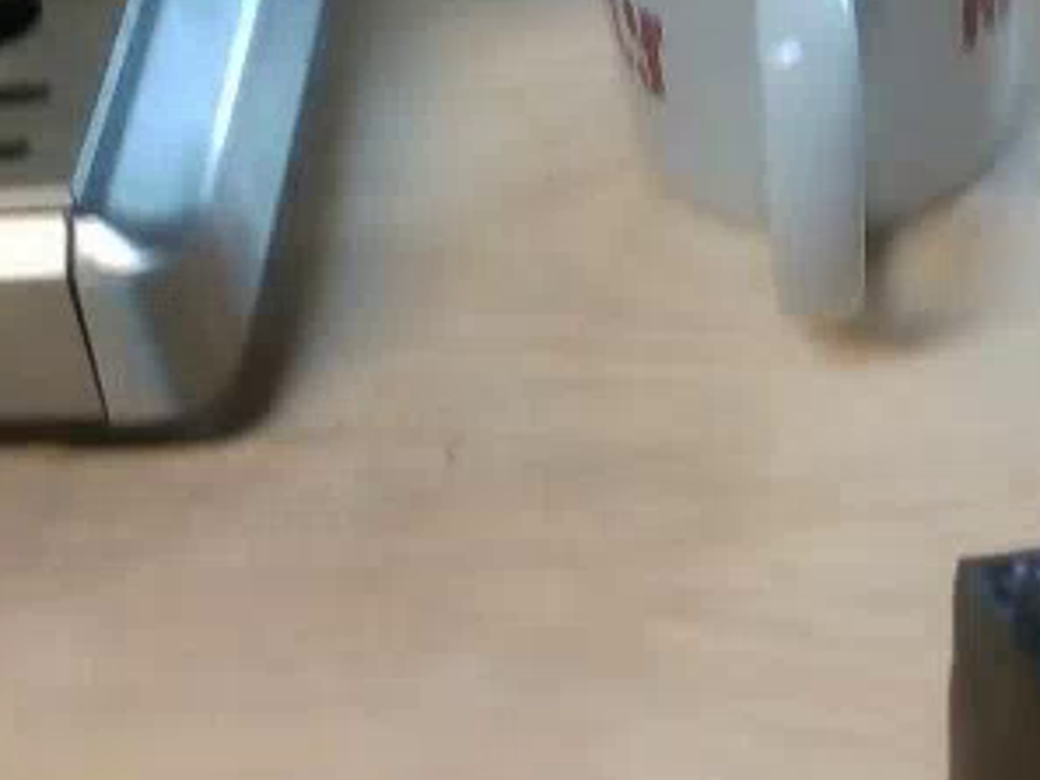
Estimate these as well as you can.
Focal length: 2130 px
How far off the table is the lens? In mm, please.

326

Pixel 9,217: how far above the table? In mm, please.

58

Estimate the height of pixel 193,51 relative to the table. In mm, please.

54

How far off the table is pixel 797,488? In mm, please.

0

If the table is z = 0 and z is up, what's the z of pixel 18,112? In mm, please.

57

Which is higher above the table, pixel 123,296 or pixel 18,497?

pixel 123,296

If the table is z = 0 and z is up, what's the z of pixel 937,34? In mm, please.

49

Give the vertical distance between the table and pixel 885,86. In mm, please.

41

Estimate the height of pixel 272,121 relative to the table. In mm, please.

34

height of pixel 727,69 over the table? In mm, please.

50

